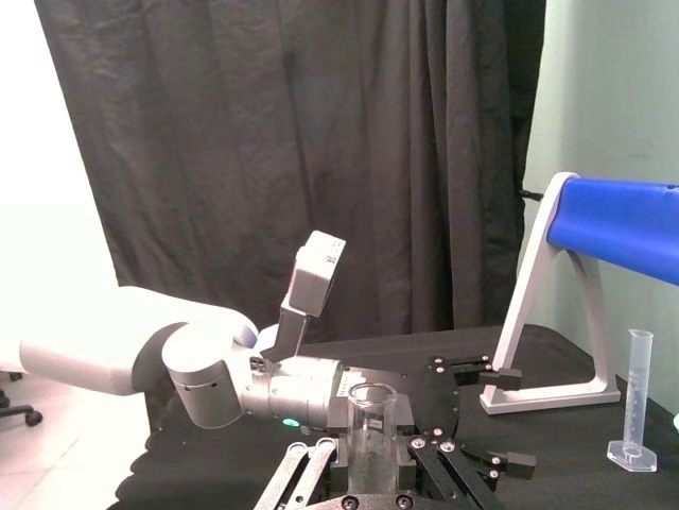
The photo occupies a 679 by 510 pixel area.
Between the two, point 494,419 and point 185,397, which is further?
point 494,419

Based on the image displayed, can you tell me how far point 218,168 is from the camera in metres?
1.179

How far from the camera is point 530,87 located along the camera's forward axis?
1002 millimetres

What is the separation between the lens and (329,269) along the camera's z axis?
0.843 ft

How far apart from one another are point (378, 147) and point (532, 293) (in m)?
0.737

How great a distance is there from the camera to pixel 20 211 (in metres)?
1.621

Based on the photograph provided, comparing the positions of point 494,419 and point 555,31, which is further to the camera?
point 555,31

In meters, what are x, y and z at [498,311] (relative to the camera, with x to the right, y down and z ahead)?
(0.318, 0.103, 0.858)

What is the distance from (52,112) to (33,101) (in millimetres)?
78

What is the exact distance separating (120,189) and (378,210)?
75.8cm

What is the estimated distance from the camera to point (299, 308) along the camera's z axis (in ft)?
0.904

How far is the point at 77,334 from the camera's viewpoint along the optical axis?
0.367 m

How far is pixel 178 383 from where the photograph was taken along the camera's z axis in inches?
13.05

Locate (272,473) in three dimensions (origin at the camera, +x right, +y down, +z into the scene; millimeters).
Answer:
(-74, 219, 431)

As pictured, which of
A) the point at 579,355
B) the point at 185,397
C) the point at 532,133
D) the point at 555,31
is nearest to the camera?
the point at 185,397

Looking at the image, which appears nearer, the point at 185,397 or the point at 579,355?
the point at 185,397

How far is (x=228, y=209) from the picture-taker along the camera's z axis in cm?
120.6

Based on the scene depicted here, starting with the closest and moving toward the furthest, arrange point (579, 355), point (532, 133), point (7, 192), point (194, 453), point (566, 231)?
point (566, 231), point (194, 453), point (579, 355), point (532, 133), point (7, 192)

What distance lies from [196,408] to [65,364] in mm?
131

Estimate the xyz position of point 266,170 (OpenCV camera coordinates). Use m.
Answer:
(-0.215, -0.255, 1.168)

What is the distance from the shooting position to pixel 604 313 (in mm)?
466

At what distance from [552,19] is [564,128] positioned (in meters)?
0.283

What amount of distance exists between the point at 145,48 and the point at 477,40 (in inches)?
34.66
